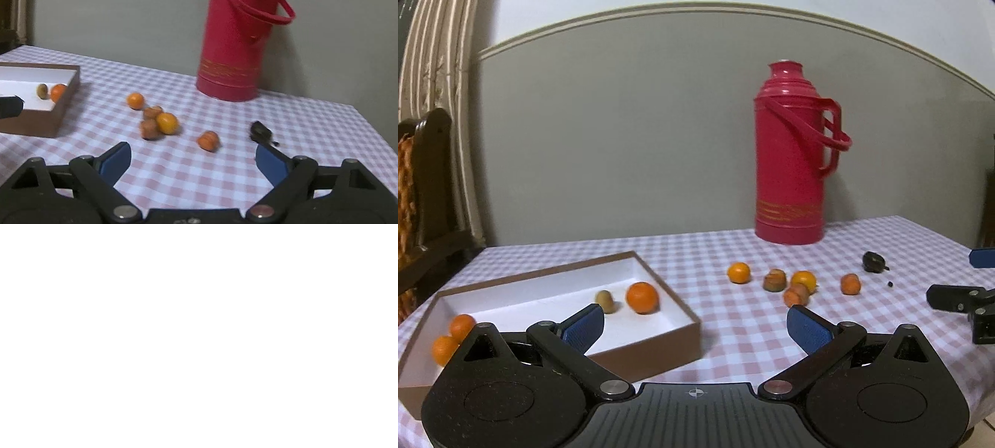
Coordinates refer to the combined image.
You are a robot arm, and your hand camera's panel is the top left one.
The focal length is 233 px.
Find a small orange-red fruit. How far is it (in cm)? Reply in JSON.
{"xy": [209, 140], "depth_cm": 32.4}
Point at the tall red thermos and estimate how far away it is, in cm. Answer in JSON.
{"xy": [238, 22], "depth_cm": 45.5}
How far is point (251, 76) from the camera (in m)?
0.509
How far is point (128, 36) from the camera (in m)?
0.676
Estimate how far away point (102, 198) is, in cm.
6.1
